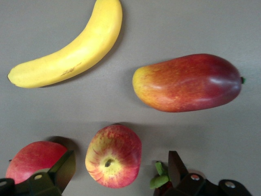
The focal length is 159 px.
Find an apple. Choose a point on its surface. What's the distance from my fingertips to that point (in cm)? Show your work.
Where the fingertips would meet: at (121, 159), depth: about 16.4 cm
Apple: at (114, 155), depth: about 17.8 cm
Ahead = object depth - fingertip depth = 17.8 - 16.4 = 1.4 cm
Right of the fingertips: about -0.9 cm
Down from the fingertips: about 0.0 cm
Straight-line distance = sqrt(ahead^2 + right^2 + down^2) = sqrt(1.4^2 + (-0.9)^2 + 0.0^2) = 1.7 cm
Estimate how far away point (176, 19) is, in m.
0.205
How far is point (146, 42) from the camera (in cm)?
21.5
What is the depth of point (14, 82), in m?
0.213
